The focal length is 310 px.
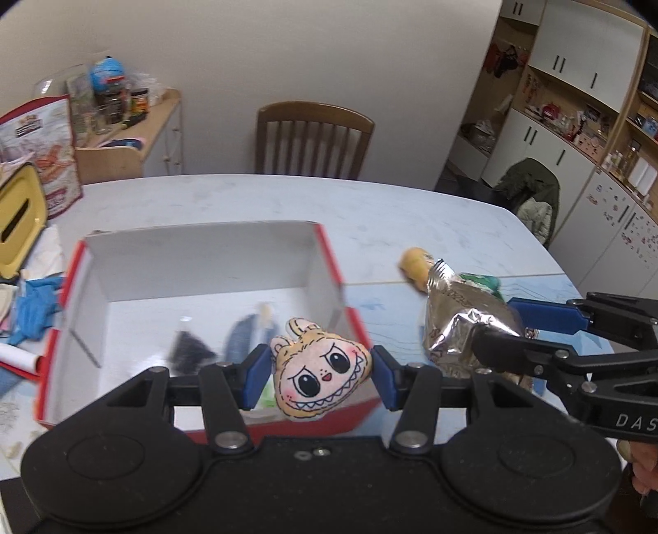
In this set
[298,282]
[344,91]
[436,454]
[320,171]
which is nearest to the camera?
[436,454]

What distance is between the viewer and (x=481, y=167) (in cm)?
249.7

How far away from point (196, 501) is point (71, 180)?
62.5cm

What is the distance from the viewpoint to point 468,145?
8.575 feet

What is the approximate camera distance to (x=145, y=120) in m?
0.706

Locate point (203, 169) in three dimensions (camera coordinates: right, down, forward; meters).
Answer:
(-0.504, -0.466, 1.167)

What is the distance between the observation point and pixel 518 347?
125mm

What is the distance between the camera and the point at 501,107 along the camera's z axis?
2094mm

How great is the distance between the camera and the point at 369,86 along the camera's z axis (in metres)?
1.061

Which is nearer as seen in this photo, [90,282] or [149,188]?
[90,282]

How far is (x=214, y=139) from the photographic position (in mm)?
1082

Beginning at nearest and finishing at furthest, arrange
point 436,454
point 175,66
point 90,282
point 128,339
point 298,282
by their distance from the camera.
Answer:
point 436,454
point 90,282
point 128,339
point 298,282
point 175,66

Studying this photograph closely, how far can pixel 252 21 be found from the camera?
0.764 meters

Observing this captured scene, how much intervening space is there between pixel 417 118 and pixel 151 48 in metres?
1.155

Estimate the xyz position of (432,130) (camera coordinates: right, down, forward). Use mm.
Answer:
(520, -717, 1272)

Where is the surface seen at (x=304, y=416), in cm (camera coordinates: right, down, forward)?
(-0.8, 6.1, 12.8)

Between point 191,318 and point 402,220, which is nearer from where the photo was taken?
point 191,318

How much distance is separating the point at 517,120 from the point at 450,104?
1.435m

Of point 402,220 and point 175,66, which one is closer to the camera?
point 402,220

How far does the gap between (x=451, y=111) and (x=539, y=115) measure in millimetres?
1627

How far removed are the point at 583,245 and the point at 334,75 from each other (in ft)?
6.470

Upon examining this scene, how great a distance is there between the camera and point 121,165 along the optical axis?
50.8 cm

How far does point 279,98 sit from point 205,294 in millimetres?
973
